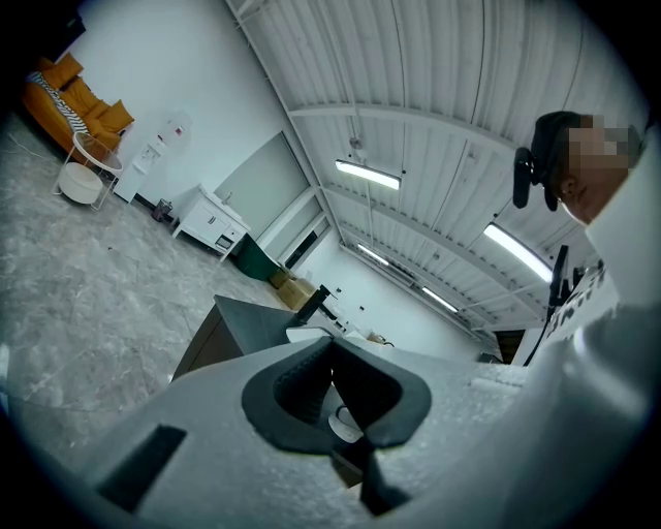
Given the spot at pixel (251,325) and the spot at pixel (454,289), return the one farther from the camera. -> spot at pixel (454,289)
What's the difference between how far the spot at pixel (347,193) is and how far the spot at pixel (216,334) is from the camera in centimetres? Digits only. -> 321
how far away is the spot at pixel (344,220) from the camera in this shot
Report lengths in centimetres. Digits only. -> 505
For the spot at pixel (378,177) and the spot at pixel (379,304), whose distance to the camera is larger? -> spot at pixel (379,304)
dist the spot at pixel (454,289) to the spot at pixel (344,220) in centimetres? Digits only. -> 390
